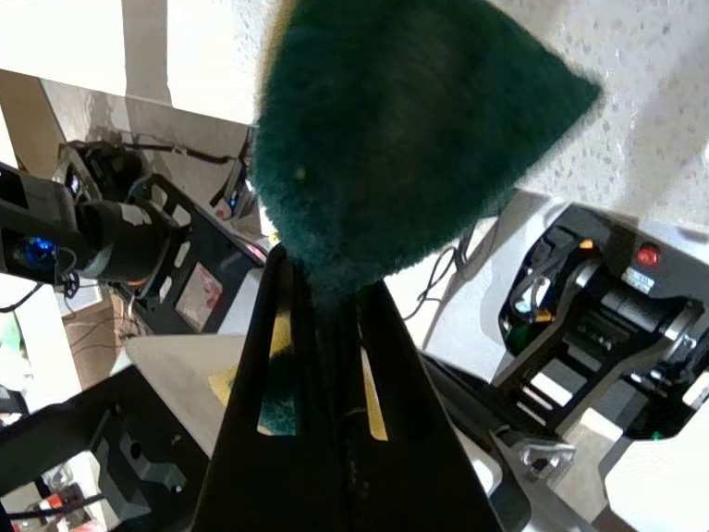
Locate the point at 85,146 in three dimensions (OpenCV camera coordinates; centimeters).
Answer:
(-118.2, -52.7, 246.7)

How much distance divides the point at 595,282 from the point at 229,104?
75.6cm

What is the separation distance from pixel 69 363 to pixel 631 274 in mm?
1158

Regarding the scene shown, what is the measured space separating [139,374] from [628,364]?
2.815 feet

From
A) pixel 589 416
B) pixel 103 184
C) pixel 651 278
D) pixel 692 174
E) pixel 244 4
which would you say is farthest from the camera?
pixel 103 184

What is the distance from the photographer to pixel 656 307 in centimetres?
97.6

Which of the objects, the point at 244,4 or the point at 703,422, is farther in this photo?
the point at 703,422

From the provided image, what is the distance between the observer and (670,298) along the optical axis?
0.952 metres

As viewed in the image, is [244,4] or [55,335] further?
[55,335]

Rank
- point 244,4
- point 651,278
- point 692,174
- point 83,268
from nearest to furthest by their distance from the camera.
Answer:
point 692,174, point 244,4, point 83,268, point 651,278

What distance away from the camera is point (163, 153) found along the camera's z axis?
2.312 meters

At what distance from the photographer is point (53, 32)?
65.6cm

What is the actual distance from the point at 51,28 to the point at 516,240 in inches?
31.52

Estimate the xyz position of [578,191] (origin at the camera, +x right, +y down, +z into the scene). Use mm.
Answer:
(104, -35, 303)

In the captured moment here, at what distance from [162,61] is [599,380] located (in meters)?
0.770

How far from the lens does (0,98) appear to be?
104.9 cm

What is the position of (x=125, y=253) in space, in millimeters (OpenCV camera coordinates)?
(-240, -13, 592)

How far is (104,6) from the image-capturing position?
0.551 metres

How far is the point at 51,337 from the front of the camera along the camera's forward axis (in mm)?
1342

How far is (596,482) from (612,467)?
6.8 cm

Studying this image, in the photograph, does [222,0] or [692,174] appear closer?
[692,174]

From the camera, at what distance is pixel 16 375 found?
1521mm

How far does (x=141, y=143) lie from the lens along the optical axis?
2422 mm
